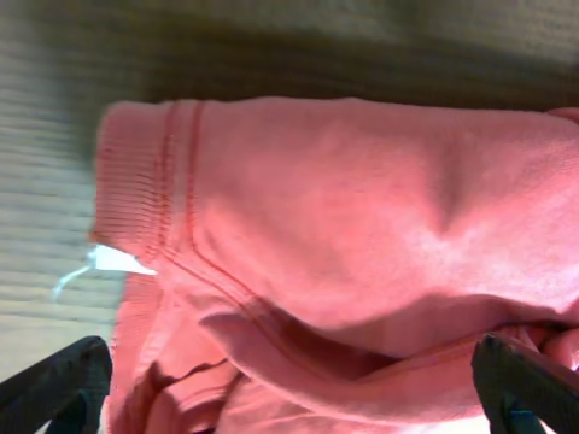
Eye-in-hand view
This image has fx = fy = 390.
Work out how far the shirt at (386, 229) is from the camera's viewpoint. Tell me briefly. -> 4.2 inches, roughly.
At what distance from the camera does the surface at (349, 318) appear? Answer in a sentence. -> That's 5.0 inches.
the surface at (458, 342) vs the surface at (62, 391), which is further away
Tell me briefly. -> Farther: the surface at (458, 342)
Judging from the image, how far is the shirt at (386, 229) from the surface at (296, 101)? Tell me briefly. -> Straight line: 1.6 inches.
